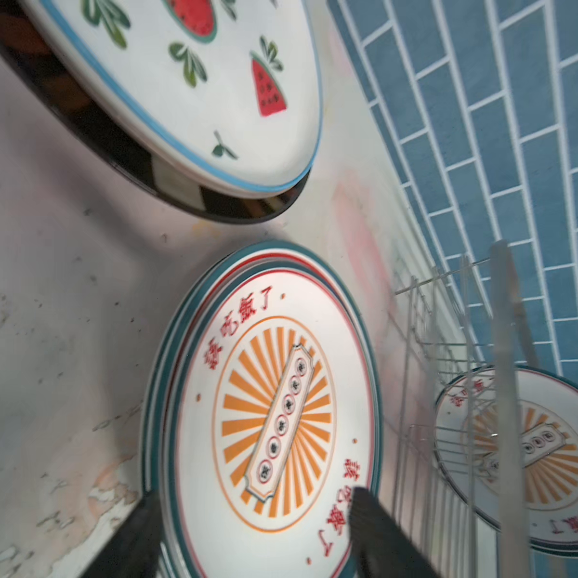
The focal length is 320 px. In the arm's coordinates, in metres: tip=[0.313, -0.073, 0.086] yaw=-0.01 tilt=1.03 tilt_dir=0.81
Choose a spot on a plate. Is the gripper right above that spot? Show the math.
Plate: pixel (201, 73)
Going straight down, the gripper lands at: (171, 480)
Offset right in the image: about 0.005 m
Offset up in the image: about 0.170 m
Image right, in the arm's axes = (cos(yaw), sin(yaw)) = (cos(-0.01), sin(-0.01)) = (1.000, -0.010)
Image up, in the arm's axes = (-sin(yaw), cos(yaw)) = (0.010, 1.000)
Move = offset right * image right + offset up * image up = 0.005 * (1.000, -0.010) + 0.170 * (0.010, 1.000) = (0.007, 0.170) m
Goal = tip + move = (0.313, -0.073) + (0.007, 0.170) = (0.320, 0.097) m
Distance to move = sqrt(0.007^2 + 0.170^2) = 0.170 m
Lined up (within 0.02 m)? 0.170 >= 0.02, so no
